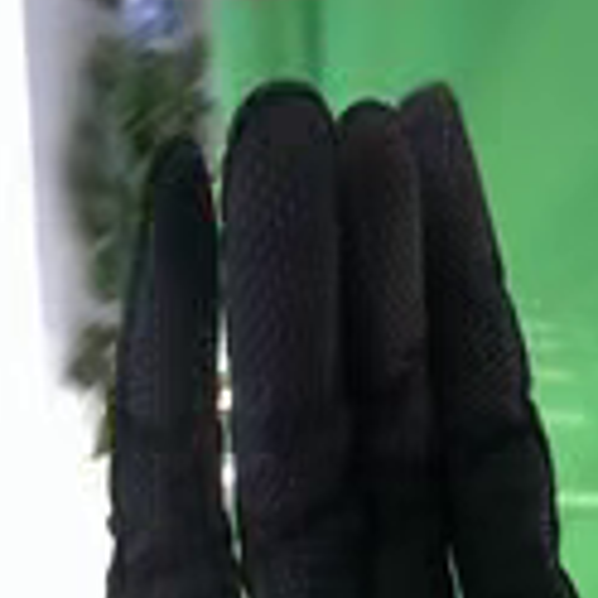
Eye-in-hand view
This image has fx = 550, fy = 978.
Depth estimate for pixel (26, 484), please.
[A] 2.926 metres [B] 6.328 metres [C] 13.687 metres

[A]

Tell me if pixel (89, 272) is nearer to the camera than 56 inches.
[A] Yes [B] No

[B]

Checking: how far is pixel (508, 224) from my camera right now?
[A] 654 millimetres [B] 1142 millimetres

[B]

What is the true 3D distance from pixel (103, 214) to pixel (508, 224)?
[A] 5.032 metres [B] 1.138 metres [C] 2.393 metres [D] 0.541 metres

[C]

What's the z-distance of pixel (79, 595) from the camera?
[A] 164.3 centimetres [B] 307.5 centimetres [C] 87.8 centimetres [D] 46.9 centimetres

[B]

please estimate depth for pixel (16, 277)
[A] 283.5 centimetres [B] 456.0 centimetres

[A]

